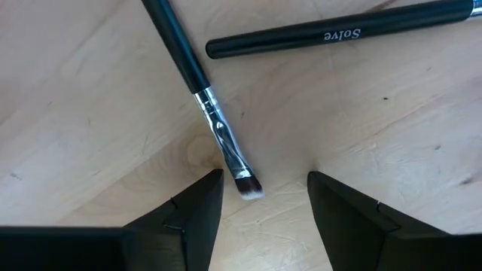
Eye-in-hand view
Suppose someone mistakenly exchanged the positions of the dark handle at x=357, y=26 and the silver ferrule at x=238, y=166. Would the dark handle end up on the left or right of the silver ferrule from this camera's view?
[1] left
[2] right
1
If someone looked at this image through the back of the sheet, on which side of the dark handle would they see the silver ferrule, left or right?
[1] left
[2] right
2
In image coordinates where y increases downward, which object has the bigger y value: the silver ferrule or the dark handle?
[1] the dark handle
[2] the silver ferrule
2
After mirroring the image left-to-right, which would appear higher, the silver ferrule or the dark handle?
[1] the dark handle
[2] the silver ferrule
1
